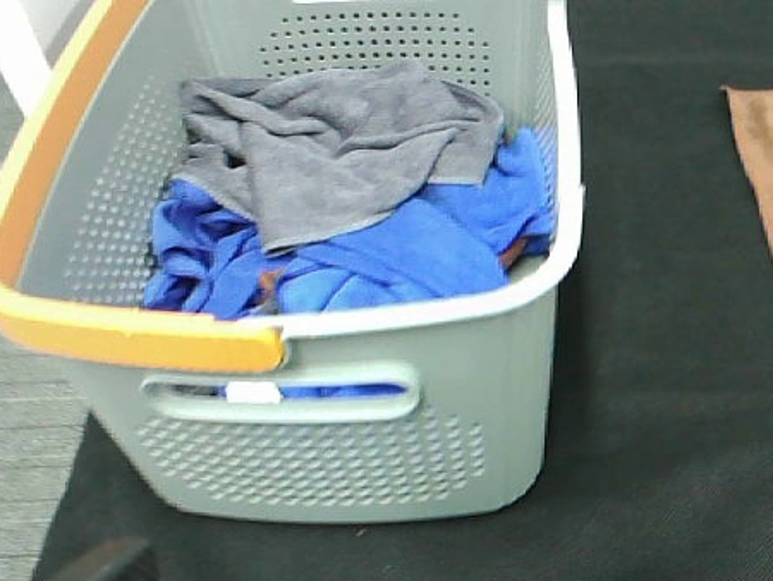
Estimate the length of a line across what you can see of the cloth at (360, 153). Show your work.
True size ≈ 22.1 cm
Edge pixels: (180, 171), (497, 141)
Apparent size = √((497 - 180)² + (171 - 141)²) = 318 px
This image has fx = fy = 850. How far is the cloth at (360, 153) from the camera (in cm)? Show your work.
Distance = focal length × true size / apparent size = 850 × 22.1 / 318 = 59.1 cm
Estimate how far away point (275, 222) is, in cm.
55.9
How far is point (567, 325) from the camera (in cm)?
57.5
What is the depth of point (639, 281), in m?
0.596
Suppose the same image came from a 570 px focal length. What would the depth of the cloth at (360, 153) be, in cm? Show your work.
Distance = focal length × true size / apparent size = 570 × 22.1 / 318 = 39.6 cm
